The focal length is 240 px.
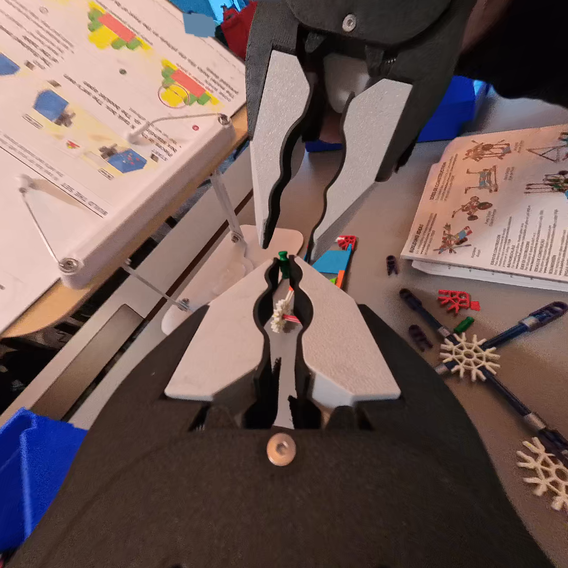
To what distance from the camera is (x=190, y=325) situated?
0.281ft

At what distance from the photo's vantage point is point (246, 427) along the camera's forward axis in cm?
23.3

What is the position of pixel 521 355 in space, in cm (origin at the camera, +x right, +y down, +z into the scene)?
(18.2, 5.5, 18.3)

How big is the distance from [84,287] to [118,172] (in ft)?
0.355

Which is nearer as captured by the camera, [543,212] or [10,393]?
[543,212]

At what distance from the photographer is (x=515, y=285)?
21.1 centimetres

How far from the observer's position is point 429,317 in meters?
0.216

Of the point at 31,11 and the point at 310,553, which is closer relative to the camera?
the point at 310,553

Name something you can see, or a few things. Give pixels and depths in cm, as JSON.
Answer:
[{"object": "short green rod", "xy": [283, 265], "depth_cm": 13.7}, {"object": "booklet", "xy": [491, 215], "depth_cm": 23.3}]

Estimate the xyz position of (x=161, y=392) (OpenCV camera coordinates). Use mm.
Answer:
(-33, 29, 64)

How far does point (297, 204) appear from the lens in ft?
1.357

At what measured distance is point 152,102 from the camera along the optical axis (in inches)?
9.48

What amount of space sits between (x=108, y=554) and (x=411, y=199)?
0.374 meters

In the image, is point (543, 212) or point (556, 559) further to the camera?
point (543, 212)

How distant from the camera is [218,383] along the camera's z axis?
0.216ft

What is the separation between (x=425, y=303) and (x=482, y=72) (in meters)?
0.184

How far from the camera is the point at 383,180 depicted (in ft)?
0.414

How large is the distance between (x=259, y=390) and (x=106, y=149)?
26.7 cm
